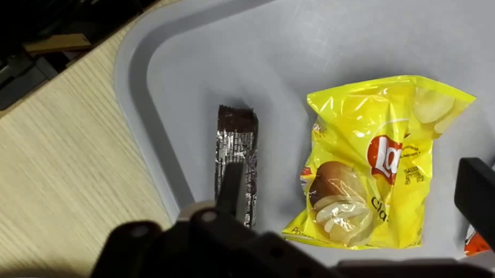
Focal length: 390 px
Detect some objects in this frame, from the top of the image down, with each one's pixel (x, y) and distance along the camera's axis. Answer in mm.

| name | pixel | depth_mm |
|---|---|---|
| brown chocolate bar | [237, 129] | 284 |
| yellow chip bag | [366, 175] | 281 |

